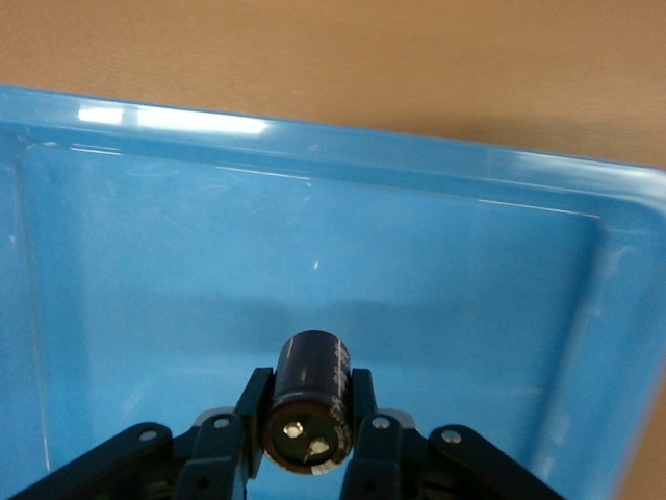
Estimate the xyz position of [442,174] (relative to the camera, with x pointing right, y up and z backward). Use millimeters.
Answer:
(42, 31, -159)

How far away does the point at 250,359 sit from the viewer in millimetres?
215

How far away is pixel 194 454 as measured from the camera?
0.326 feet

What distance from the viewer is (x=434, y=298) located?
0.668 ft

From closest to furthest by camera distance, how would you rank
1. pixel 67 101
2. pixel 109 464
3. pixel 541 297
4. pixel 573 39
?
pixel 109 464 → pixel 67 101 → pixel 573 39 → pixel 541 297

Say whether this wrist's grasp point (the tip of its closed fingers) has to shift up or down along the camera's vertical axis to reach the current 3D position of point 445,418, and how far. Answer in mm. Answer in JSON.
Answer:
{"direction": "down", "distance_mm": 28}

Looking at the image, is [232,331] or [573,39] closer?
[573,39]

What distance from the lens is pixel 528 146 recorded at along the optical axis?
182 mm

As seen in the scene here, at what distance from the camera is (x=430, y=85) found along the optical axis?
176 mm

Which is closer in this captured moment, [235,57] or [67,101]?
[67,101]

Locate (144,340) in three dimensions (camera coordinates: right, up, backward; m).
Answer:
(-0.102, -0.045, -0.213)

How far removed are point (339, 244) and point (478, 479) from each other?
4.82 inches

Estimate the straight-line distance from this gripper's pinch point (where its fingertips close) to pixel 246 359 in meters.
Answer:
0.06

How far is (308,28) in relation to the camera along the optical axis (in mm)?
171

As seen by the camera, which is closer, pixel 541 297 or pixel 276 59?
pixel 276 59

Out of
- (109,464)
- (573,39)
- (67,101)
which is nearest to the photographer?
(109,464)

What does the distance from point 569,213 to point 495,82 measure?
0.07m

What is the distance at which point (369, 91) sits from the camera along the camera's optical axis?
0.581 ft

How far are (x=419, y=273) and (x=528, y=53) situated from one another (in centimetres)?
10.8

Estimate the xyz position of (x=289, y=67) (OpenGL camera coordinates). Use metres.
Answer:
(-0.020, 0.082, -0.175)

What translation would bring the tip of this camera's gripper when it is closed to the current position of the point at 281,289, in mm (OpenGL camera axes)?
(-17, 45, -40)

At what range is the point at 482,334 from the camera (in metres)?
0.21

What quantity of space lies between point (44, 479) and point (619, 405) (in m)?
0.23

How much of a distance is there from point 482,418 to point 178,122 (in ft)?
0.69

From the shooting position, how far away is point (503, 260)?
197 mm

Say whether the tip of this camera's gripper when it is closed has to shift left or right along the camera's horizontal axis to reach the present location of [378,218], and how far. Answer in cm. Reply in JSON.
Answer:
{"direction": "right", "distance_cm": 3.0}

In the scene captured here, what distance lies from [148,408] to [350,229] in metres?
0.15
